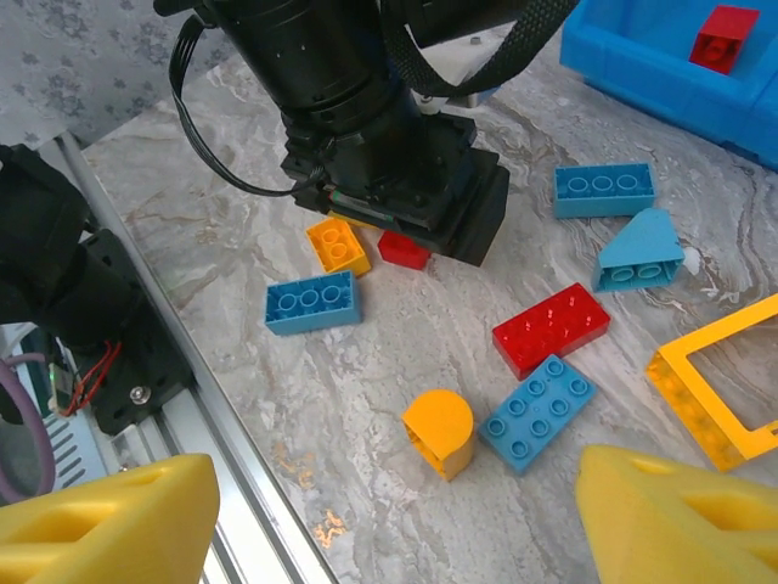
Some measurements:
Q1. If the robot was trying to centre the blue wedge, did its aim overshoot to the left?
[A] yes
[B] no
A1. A

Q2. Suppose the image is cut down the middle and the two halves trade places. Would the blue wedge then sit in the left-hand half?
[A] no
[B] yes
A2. B

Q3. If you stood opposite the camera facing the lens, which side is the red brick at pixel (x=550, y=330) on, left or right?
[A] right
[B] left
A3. B

